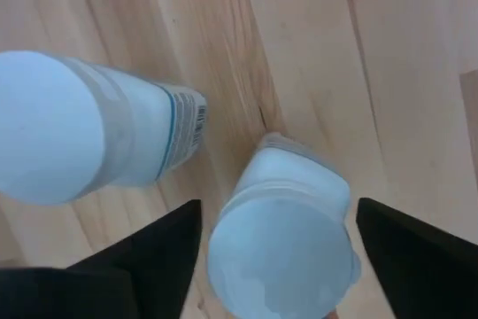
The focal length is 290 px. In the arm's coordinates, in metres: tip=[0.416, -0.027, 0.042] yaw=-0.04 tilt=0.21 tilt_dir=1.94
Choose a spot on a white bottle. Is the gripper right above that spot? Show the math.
White bottle: at (284, 266)
Where the gripper would land: (279, 212)
Gap right in the image ~ 0.001 m
Gap up in the image ~ -0.001 m
Image right, in the arm's axes = (cos(yaw), sin(yaw)) = (cos(-0.04), sin(-0.04)) = (0.999, -0.040)
Image up, in the arm's axes = (-sin(yaw), cos(yaw)) = (0.040, 0.999)
Move = gap right * image right + gap up * image up = 0.001 * (0.999, -0.040) + (-0.001) * (0.040, 0.999) = (0.001, -0.001) m
New position = tip + move = (0.416, -0.027) + (0.001, -0.001) = (0.417, -0.028) m
Length of the move = sqrt(0.001**2 + (-0.001)**2) = 0.001 m
Lined up (within 0.02 m)? 0.001 < 0.02, so yes
